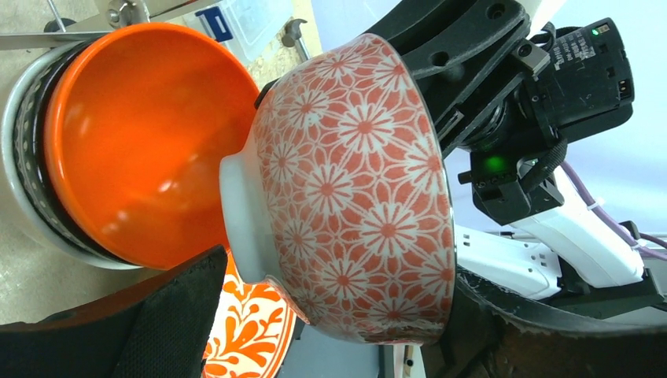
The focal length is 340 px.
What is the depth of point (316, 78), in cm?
9.7
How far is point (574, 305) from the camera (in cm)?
39.0
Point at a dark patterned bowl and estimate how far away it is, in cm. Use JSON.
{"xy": [28, 127], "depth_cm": 12.1}
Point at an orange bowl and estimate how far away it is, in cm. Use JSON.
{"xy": [151, 114], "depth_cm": 17.8}
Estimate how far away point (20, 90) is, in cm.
12.9
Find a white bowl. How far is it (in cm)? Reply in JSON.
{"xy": [17, 210], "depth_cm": 13.1}
